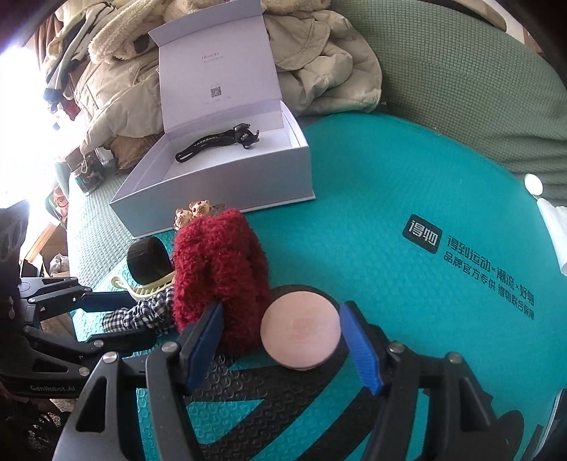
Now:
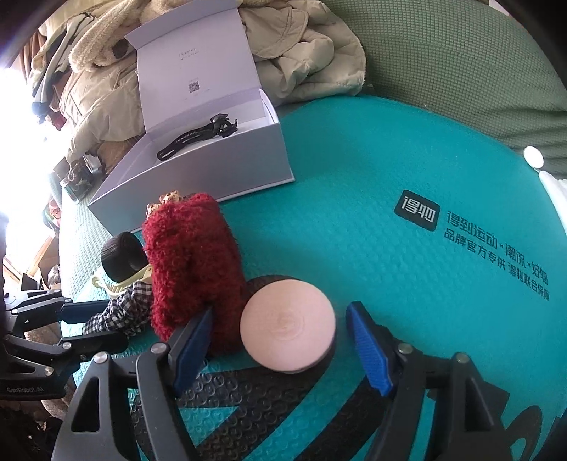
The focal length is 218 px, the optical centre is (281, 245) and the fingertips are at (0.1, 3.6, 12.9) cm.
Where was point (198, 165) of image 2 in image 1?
[226, 178]
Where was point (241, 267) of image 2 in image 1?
[265, 277]
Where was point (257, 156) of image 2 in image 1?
[284, 174]
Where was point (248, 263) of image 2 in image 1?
[270, 273]
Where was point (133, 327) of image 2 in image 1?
[160, 329]
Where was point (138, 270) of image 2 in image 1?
[164, 275]
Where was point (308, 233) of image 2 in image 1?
[326, 248]
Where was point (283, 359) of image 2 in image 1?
[297, 357]
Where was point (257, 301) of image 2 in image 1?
[276, 308]
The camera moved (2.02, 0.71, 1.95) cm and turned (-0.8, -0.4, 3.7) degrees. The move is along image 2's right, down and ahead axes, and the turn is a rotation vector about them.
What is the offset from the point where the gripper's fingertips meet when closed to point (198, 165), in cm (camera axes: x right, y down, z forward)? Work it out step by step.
Match in image 1: (226, 178)
Lens distortion: too large to triangulate
Depth ≈ 17.0 cm
Right of the camera ≈ -7.2 cm
Down from the camera ≈ -6.9 cm
From the fingertips = (right, down, depth) − fingertips = (-7.2, -6.9, 17.0) − (0.1, 3.6, 12.9) = (-7.3, -10.5, 4.1) cm
If I closed now, would that point be between the fingertips? no
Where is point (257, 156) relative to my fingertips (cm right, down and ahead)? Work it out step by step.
Match in image 1: (284, 174)
Lens distortion: small
Corrected for the turn = (284, 174) rotated by (0.8, 0.4, -3.7) degrees = (281, 171)
Shift in x = 281 − 257 = 24 px
Pixels from centre = 281 − 281 = 0 px
Depth = (focal length × move right − pixels from centre × move ahead) / shift = (218 × 2.02 − 0 × 1.95) / 24 = (440.36 − 0) / 24 = 440.36 / 24 = 18.3 cm
Right of the camera ≈ -2.1 cm
Down from the camera ≈ -8.0 cm
From the fingertips = (right, down, depth) − fingertips = (-2.1, -8.0, 18.3) − (0.1, 3.6, 12.9) = (-2.2, -11.6, 5.4) cm
If I closed now, would that point be between the fingertips? no
